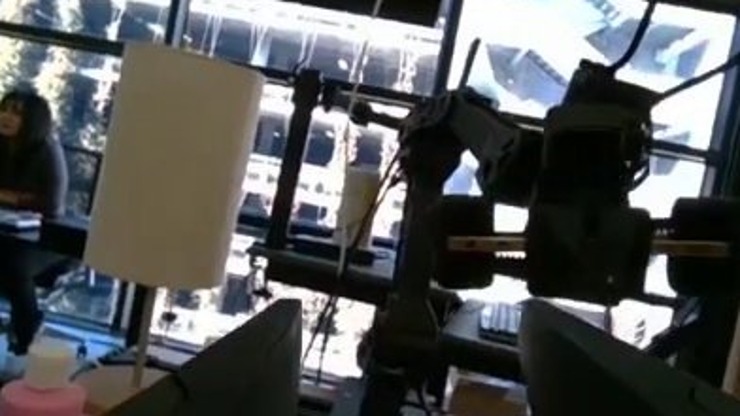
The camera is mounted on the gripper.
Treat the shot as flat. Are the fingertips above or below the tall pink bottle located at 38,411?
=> The fingertips appear above the tall pink bottle located at 38,411 in the shot.
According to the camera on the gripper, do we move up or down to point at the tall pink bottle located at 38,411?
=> Down.
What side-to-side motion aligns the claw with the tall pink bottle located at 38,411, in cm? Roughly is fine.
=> My estimate is 20 cm to the left.
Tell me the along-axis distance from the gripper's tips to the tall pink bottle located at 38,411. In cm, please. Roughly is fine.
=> 21 cm in the pointing direction.
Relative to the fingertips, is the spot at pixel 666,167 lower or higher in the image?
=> In the image, the spot at pixel 666,167 appears higher than the fingertips.
